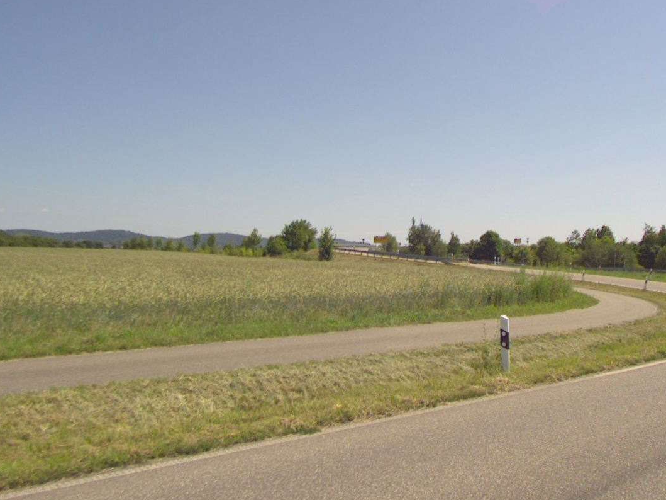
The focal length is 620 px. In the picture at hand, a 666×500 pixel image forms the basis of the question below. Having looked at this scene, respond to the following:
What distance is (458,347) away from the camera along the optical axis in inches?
473

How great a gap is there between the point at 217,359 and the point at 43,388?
10.8ft

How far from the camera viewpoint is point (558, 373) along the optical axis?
9.26 metres

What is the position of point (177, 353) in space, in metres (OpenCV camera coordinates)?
(-2.74, 1.77, 11.24)

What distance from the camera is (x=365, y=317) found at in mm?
16693

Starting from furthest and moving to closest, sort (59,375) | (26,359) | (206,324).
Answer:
1. (206,324)
2. (26,359)
3. (59,375)

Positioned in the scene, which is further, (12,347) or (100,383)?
(12,347)

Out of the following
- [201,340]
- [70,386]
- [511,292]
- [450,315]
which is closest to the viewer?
[70,386]

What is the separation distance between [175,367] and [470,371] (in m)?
5.00

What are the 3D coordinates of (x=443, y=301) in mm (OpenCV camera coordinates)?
(3673, 1634, 20418)

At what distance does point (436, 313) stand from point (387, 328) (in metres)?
2.97

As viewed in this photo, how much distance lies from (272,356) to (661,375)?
21.0 feet

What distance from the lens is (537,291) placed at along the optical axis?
80.2ft

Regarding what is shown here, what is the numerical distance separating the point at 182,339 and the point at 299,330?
2.74 meters

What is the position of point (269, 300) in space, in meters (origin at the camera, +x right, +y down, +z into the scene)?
(-1.67, 1.27, 16.79)

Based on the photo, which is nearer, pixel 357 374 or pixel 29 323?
pixel 357 374

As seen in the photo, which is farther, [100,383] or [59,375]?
[59,375]

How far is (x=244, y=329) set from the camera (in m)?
13.8

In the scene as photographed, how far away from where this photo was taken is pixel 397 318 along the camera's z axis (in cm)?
1711

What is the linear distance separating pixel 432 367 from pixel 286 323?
501 centimetres

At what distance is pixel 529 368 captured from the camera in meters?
10.5

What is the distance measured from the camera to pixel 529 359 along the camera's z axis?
485 inches

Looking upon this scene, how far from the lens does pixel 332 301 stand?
16994mm
